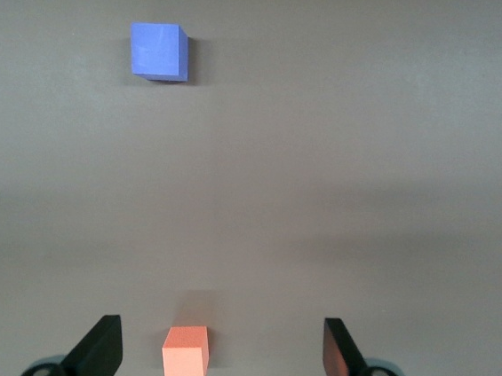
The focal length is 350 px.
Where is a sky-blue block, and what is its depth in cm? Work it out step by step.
Location: (160, 44)
Edge pixels: (131, 52), (187, 52)
Apparent span = 187 - 131 = 56 px
True span: about 7.0 cm
Depth = focal length * true span / apparent span = 350 * 7.0 / 56 = 43.8 cm
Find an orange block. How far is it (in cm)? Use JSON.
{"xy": [186, 346], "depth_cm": 52.2}
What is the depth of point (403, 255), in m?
0.538
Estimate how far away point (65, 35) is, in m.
0.471
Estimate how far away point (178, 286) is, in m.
0.553
